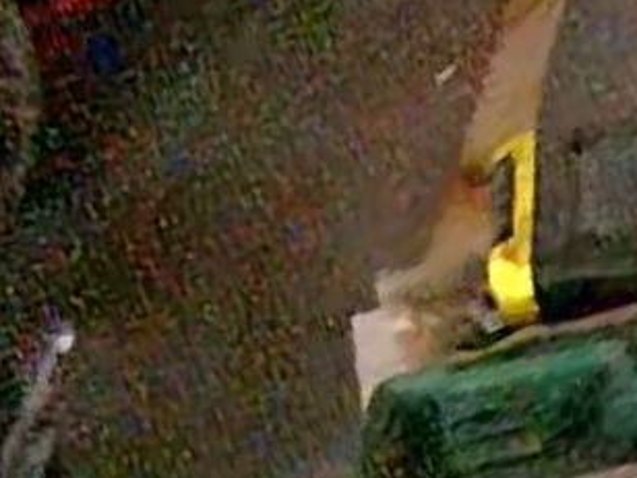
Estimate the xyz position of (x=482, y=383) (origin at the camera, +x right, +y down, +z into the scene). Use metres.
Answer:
(0.102, 0.090, 0.925)

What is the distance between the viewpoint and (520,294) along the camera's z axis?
953mm

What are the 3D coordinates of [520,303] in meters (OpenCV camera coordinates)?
(0.129, 0.041, 0.956)

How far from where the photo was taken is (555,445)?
85.1 centimetres

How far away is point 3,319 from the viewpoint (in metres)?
1.158

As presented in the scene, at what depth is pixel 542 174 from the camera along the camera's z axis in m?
1.004

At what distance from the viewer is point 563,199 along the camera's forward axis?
99.5 cm

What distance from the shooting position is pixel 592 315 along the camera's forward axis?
0.931 meters

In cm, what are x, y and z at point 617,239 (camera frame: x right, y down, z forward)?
(19.4, 0.0, 97.2)

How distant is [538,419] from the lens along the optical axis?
0.878 m

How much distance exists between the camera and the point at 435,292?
3.479 feet

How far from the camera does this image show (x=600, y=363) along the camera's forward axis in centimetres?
89.4
